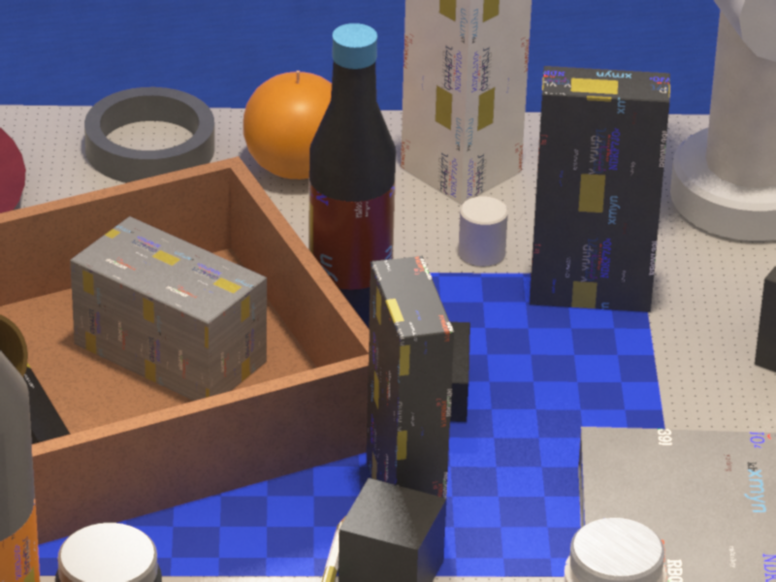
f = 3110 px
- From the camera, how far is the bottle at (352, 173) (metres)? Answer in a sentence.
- The estimated depth of the bottle at (352, 173) from the camera is 2.12 meters.
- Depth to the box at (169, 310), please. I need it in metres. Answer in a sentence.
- In camera coordinates, the box at (169, 310) has a depth of 2.10 meters.
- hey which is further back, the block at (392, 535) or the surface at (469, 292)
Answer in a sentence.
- In this photo, of the block at (392, 535) and the surface at (469, 292), the more distant one is the surface at (469, 292).
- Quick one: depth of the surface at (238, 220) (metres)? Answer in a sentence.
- The photo places the surface at (238, 220) at a depth of 2.25 meters.
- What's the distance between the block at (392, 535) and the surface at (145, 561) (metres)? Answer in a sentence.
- Measured in 3D, the distance from the block at (392, 535) to the surface at (145, 561) is 0.17 meters.
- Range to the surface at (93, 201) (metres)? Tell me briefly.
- The surface at (93, 201) is at a depth of 2.20 meters.
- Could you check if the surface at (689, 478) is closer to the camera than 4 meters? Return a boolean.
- True
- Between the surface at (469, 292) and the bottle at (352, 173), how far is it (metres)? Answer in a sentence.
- The actual distance between the bottle at (352, 173) and the surface at (469, 292) is close to 0.17 meters.
